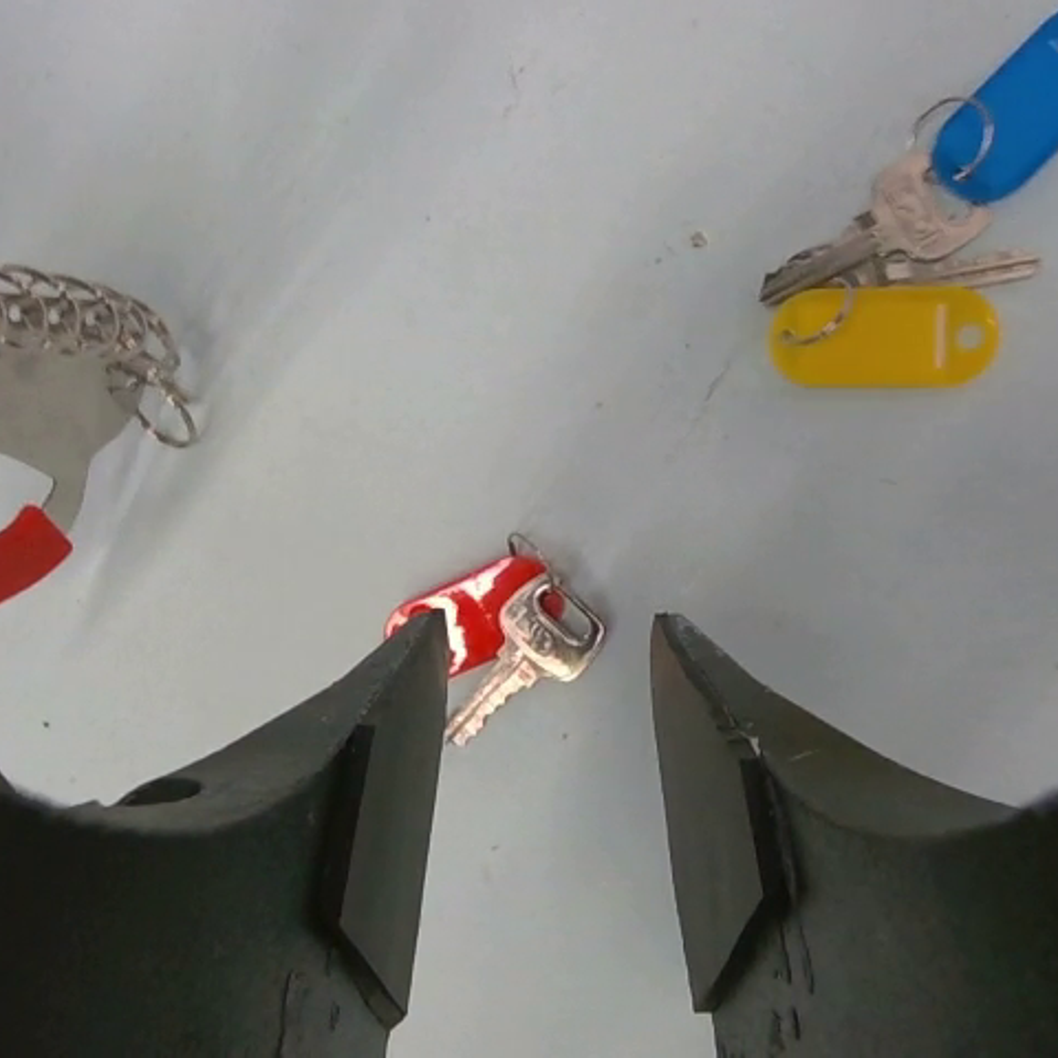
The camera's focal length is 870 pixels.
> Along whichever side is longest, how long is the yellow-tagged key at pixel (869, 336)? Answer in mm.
Around 46 mm long.
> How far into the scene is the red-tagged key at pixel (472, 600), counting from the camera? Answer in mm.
About 209 mm.
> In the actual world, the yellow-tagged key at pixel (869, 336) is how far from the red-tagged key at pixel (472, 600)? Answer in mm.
108 mm
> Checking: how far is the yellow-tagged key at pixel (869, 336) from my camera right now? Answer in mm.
184 mm, roughly.
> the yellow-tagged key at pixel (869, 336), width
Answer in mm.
About 21 mm, judging by the image.
